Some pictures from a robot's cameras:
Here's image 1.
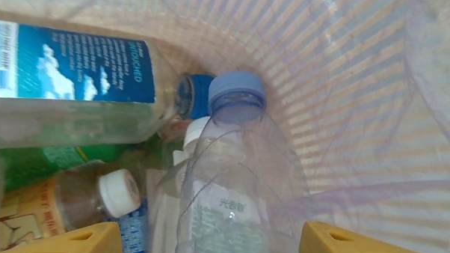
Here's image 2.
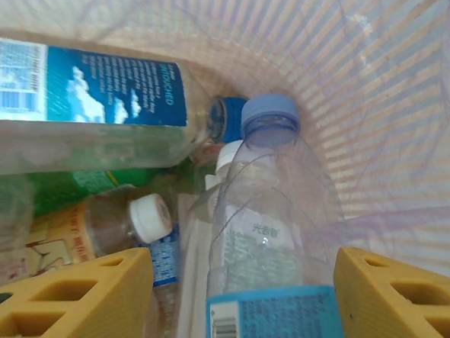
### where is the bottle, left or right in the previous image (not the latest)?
left

